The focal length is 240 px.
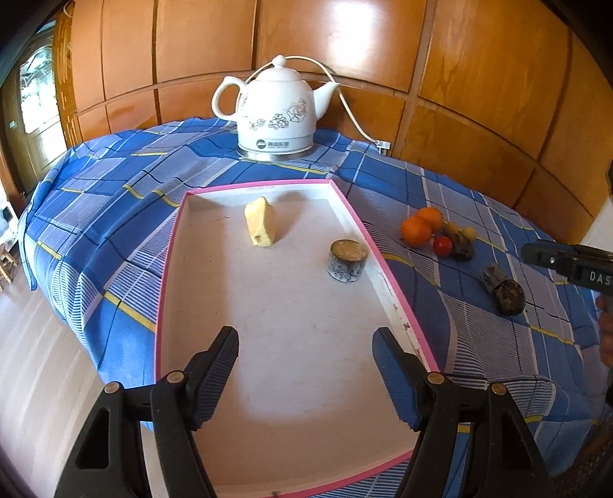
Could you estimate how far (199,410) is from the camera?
61mm

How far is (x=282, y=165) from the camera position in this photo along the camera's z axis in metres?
0.372

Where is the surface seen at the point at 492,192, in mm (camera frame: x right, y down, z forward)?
(499, -199, 452)

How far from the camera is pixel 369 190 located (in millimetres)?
343

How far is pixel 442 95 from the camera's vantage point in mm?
347

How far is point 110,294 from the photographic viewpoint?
0.181m

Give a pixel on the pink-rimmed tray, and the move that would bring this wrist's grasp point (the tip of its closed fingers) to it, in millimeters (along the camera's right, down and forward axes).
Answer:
(395, 285), offset (76, -19, 57)

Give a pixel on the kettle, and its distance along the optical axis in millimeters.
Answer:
(274, 115), 325 millimeters

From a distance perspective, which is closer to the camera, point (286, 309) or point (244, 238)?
point (286, 309)

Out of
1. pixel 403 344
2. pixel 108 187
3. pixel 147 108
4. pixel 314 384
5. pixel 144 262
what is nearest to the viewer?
pixel 314 384

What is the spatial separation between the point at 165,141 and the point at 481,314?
730 mm

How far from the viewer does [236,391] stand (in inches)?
5.73

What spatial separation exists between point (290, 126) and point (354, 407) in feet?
1.296

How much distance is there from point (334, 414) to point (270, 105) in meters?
0.413

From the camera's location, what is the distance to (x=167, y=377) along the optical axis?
68mm

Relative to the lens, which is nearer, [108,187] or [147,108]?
[108,187]

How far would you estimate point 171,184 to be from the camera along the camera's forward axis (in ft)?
0.987

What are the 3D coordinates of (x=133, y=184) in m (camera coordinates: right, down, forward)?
(-0.279, -0.135, 0.294)

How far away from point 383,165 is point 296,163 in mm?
183
